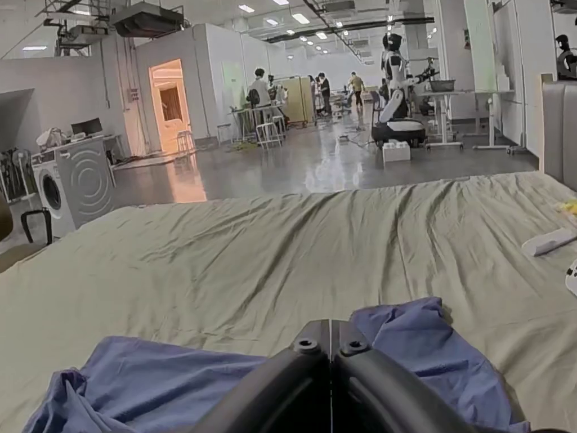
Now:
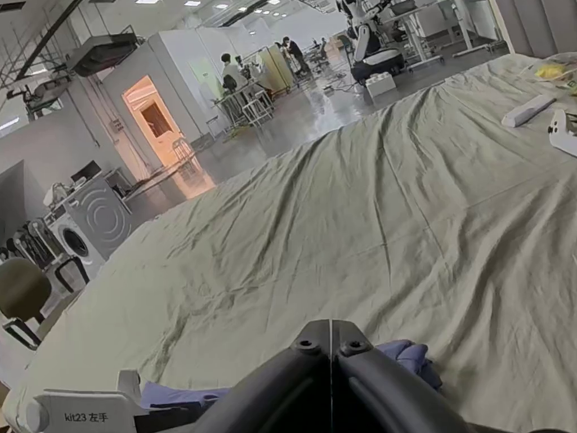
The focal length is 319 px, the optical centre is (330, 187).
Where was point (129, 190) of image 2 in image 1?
[120, 160]
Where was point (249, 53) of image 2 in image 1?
[282, 76]
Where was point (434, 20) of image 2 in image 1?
[465, 107]
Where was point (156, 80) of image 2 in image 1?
[185, 67]
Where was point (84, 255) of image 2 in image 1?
[55, 209]
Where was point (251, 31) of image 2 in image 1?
[289, 55]
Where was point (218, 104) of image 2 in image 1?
[235, 113]
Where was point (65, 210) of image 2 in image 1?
[53, 157]
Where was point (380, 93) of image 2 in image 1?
[393, 160]
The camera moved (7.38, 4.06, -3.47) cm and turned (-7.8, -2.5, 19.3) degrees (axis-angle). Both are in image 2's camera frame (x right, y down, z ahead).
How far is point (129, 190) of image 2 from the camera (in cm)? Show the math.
Same point in image 1: (120, 160)
Lens distortion: too large to triangulate
Estimated depth: about 687.0 cm
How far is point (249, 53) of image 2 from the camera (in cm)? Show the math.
Same point in image 1: (282, 76)
Lens distortion: too large to triangulate
Estimated depth: about 712.6 cm
